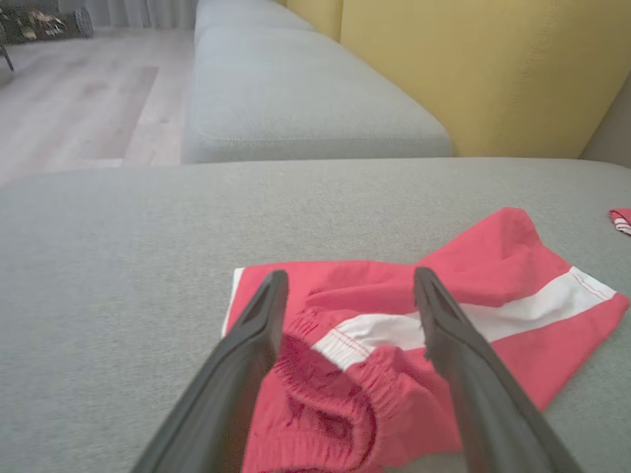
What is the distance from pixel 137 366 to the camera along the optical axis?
0.701 feet

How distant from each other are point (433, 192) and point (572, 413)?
26.6 centimetres

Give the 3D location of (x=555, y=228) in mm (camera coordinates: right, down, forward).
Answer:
(276, -9, 341)

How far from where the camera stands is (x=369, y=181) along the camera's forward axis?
1.345ft

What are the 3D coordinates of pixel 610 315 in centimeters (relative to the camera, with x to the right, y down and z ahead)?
(25.2, 6.7, 24.2)

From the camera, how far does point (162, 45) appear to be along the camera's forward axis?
2537 millimetres

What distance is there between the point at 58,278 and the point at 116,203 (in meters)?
0.108

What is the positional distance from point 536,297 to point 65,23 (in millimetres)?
3418

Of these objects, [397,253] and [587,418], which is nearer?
[587,418]

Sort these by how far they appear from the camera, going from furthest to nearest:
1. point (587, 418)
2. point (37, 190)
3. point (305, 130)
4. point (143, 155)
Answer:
1. point (143, 155)
2. point (305, 130)
3. point (37, 190)
4. point (587, 418)

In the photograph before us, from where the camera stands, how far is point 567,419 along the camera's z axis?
19.5 cm

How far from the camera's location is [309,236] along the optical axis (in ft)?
1.024

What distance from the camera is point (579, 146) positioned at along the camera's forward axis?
706 mm

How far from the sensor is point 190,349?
22.3cm

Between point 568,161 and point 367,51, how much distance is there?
2.871 ft

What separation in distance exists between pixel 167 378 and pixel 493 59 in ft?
2.485

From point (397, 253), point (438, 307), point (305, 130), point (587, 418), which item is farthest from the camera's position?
point (305, 130)

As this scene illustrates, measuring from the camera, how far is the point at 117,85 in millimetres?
1781

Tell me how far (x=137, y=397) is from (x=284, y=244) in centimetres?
16.0

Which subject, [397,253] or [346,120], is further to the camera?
[346,120]

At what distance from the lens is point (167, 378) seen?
209 mm

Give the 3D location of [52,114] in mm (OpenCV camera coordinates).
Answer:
(-1100, -511, 1436)

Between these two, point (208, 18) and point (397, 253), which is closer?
point (397, 253)
